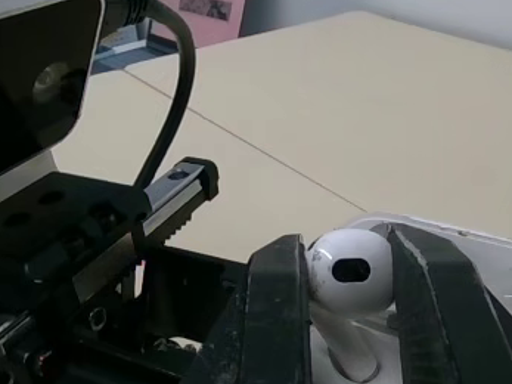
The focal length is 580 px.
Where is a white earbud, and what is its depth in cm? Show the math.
Pixel: (350, 260)
Endpoints: (349, 229), (349, 378)
Apparent size = 378 − 229 = 149 px
Physical size ≈ 2.4 cm
Depth = focal length × physical size ÷ apparent size = 580 × 2.4 ÷ 149 = 9.3 cm
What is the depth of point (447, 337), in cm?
6.7
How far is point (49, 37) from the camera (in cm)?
10.9
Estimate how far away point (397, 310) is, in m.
0.085
